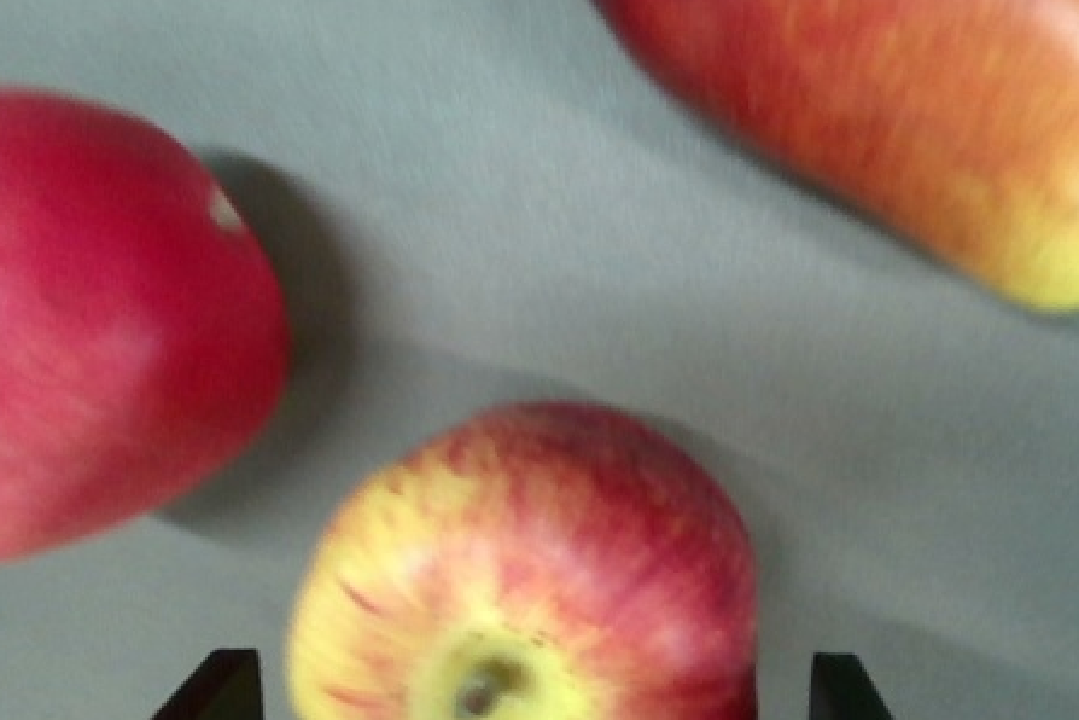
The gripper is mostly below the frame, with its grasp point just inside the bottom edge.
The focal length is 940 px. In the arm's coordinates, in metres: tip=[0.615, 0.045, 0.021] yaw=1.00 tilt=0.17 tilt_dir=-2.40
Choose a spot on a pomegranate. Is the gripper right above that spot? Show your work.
Pomegranate: pixel (30, 320)
Spot straight below the gripper: (535, 705)
Offset right in the image ≈ -0.062 m
Offset up in the image ≈ 0.069 m
Image right, in the arm's axes = (cos(yaw), sin(yaw)) = (cos(1.00), sin(1.00)) = (0.540, 0.841)
Image up, in the arm's axes = (-sin(yaw), cos(yaw)) = (-0.841, 0.540)
Move = offset right × image right + offset up × image up = -0.062 × (0.540, 0.841) + 0.069 × (-0.841, 0.540) = (-0.092, -0.015) m
Goal = tip + move = (0.615, 0.045) + (-0.092, -0.015) = (0.523, 0.030) m
Length of the move = √((-0.092)² + (-0.015)²) = 0.093 m
Lined up (within 0.02 m)? 0.093 ≥ 0.02, so no
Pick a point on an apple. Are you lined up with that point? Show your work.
Apple: pixel (522, 684)
Spot straight below the gripper: (535, 705)
Offset right in the image ≈ 0.007 m
Offset up in the image ≈ 0.019 m
Image right, in the arm's axes = (cos(yaw), sin(yaw)) = (cos(1.00), sin(1.00)) = (0.540, 0.841)
Image up, in the arm's axes = (-sin(yaw), cos(yaw)) = (-0.841, 0.540)
Move = offset right × image right + offset up × image up = 0.007 × (0.540, 0.841) + 0.019 × (-0.841, 0.540) = (-0.012, 0.016) m
Goal = tip + move = (0.615, 0.045) + (-0.012, 0.016) = (0.603, 0.061) m
Length of the move = √((-0.012)² + 0.016²) = 0.02000 m
Lined up (within 0.02 m)? 0.02000 ≥ 0.02, so no
